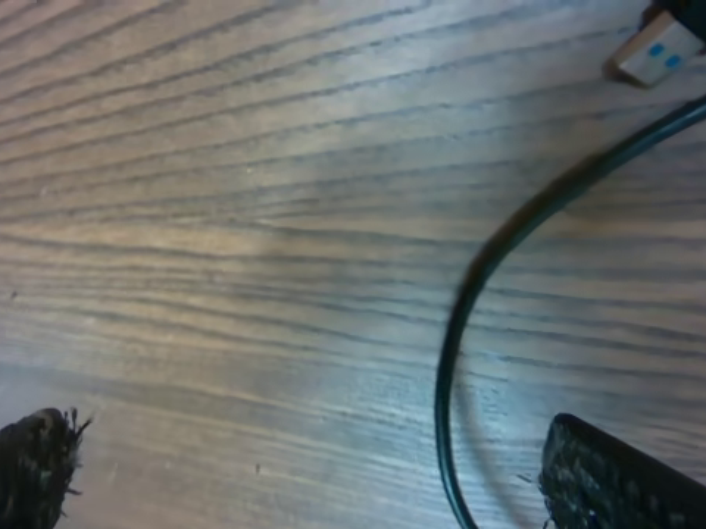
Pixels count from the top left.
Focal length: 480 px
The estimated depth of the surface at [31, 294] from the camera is 20.2 cm.
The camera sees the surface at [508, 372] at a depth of 15.0 cm.
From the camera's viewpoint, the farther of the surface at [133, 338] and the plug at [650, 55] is the surface at [133, 338].
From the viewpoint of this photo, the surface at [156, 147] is 15.6 cm away.
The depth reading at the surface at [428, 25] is 12.1 cm.
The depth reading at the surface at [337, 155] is 14.0 cm.
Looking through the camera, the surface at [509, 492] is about 16.6 cm away.
